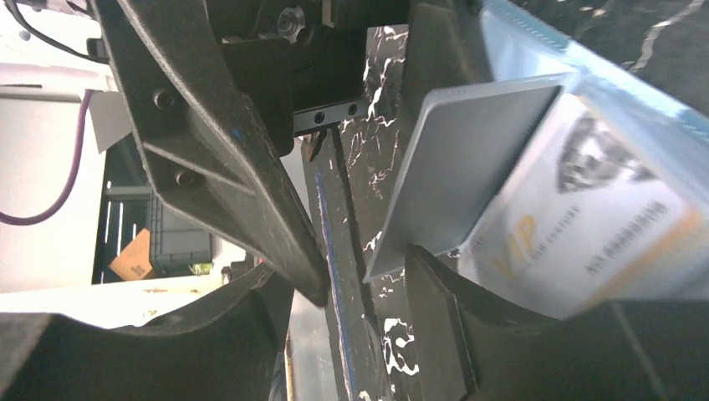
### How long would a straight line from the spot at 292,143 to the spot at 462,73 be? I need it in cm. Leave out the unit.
7.7

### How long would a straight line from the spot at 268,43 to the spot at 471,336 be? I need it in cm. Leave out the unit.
11.9

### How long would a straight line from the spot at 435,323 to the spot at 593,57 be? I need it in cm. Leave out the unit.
9.9

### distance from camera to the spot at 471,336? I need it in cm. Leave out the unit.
6.5

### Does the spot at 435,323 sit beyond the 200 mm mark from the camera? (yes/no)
No

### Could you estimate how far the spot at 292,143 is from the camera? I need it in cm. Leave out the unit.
16.2

